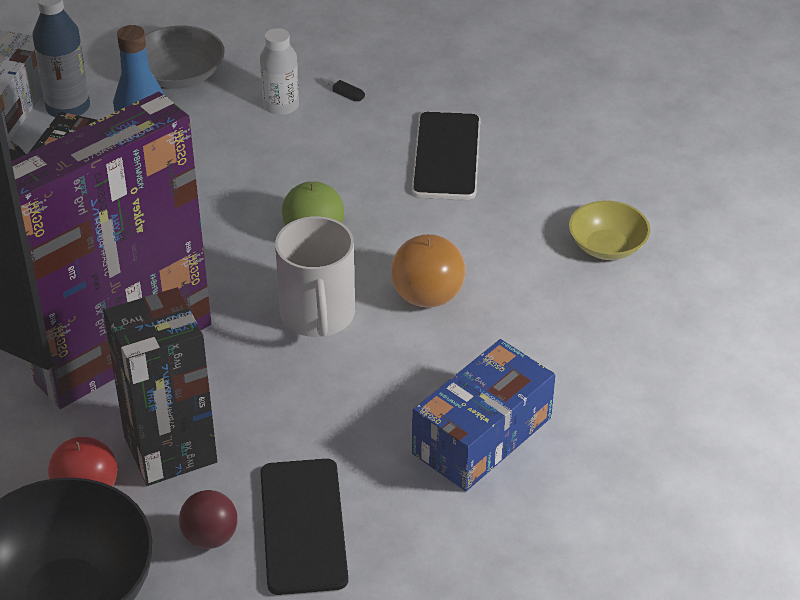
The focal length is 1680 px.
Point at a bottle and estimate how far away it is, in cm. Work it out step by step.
Position in the image: (60, 60)
Edge pixels: (37, 61), (82, 54)
Size in the image = √((82 - 37)² + (61 - 54)²) = 46 px
Real size ≈ 5.5 cm
Distance = focal length · real size / size in the image = 1680 · 5.5 / 46 = 200.9 cm
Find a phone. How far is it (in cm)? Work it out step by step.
Position in the image: (303, 527)
Edge pixels: (264, 529), (342, 523)
Size in the image = √((342 - 264)² + (529 - 523)²) = 78 px
Real size ≈ 7.6 cm
Distance = focal length · real size / size in the image = 1680 · 7.6 / 78 = 163.7 cm
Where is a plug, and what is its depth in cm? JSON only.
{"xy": [345, 89], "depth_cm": 215.0}
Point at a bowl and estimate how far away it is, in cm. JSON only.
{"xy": [183, 55], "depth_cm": 221.3}
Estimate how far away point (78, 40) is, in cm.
206.8
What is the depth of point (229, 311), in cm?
187.6
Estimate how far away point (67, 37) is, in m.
2.05
